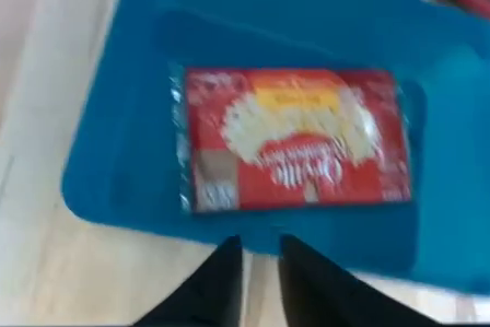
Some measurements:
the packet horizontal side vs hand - right
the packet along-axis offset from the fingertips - 149 millimeters
